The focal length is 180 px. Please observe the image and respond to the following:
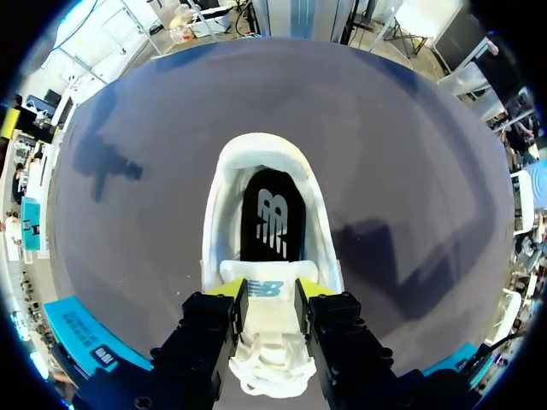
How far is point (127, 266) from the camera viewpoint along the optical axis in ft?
0.69

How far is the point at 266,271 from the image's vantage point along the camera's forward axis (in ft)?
0.36

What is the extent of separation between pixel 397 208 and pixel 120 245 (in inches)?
16.29

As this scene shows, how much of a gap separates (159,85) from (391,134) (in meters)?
0.41

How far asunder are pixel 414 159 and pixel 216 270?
0.914 feet

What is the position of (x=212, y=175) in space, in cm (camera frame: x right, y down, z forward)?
(-7.3, -4.1, 20.9)

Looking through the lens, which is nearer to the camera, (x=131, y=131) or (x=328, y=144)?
(x=328, y=144)

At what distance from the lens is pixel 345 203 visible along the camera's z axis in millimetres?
196

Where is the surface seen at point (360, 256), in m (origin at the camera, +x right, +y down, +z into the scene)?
(0.104, 0.056, 0.190)

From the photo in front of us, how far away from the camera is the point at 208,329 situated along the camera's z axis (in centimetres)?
6.2

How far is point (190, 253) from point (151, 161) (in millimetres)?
148

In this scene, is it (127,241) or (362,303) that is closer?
(362,303)

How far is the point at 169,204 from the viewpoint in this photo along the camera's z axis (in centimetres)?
21.1

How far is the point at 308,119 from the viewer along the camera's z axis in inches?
8.16

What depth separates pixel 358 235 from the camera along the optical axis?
0.630ft

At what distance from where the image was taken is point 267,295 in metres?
0.11

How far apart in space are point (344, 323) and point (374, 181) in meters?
0.18

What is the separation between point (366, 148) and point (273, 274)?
0.19m

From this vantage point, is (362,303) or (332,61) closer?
(362,303)

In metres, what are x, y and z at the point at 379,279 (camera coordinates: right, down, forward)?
(0.134, 0.088, 0.186)

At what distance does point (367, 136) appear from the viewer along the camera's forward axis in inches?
7.89
